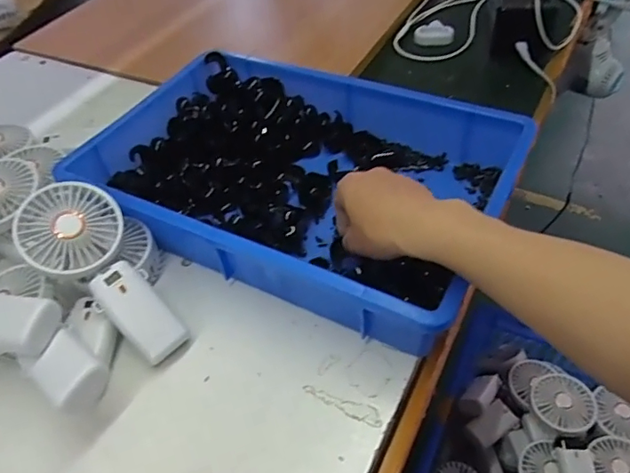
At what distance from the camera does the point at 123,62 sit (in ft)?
3.191

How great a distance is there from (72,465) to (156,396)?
80mm

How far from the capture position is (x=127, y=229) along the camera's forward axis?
1.723ft

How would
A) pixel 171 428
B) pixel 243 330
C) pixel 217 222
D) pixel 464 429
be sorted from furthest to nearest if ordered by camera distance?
pixel 464 429 → pixel 217 222 → pixel 243 330 → pixel 171 428

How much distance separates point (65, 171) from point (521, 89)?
0.632m

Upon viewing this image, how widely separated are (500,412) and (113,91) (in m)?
0.796

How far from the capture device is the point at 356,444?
400 mm

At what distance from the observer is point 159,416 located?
43.3cm

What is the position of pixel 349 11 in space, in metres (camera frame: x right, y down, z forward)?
(0.067, -0.438, 1.008)

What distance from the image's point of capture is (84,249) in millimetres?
457

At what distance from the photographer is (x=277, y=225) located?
0.566 meters

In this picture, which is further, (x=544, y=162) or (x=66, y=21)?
(x=544, y=162)

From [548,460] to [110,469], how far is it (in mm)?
612

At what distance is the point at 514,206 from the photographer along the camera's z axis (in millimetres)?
1787

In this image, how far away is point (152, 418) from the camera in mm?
432

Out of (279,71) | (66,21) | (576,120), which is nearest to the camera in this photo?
(279,71)

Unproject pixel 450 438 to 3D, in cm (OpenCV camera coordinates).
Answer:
(20.8, 31.0, 79.6)

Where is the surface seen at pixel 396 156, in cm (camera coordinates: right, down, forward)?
(9.9, -9.7, 62.9)

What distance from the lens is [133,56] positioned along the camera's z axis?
3.244 feet

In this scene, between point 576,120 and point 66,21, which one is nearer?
point 66,21

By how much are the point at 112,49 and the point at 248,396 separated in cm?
83.8

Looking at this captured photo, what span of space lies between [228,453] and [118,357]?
13.7cm

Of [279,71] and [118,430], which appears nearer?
[118,430]
